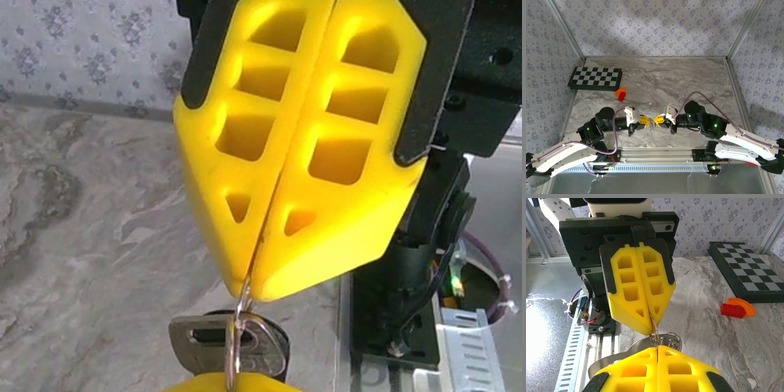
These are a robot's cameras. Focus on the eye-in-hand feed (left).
the spot at [457, 296] camera depth:
509 millimeters.
camera-nearest of the spot at [204, 336] and the spot at [78, 385]:
The spot at [204, 336].
farther one between the spot at [178, 252] and the spot at [148, 354]:
The spot at [178, 252].
the spot at [378, 3] to the spot at [148, 354] straight line:
374 millimeters.
real distance the spot at [178, 252] to the spot at [78, 385]:
166 millimeters.
estimated depth of the spot at [52, 302]:
457 millimeters.
